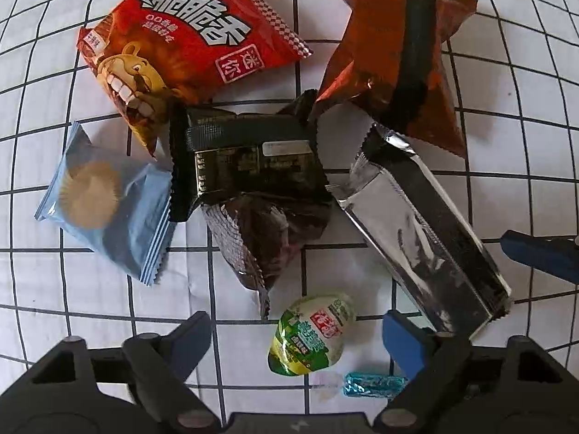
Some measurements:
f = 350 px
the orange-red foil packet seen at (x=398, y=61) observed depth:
132 mm
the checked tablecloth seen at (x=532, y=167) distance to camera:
178 mm
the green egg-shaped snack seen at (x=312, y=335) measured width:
34 mm
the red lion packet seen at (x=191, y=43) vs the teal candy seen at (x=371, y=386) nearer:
the red lion packet
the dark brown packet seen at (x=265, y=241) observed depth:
136 mm
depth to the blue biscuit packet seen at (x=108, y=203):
156 mm
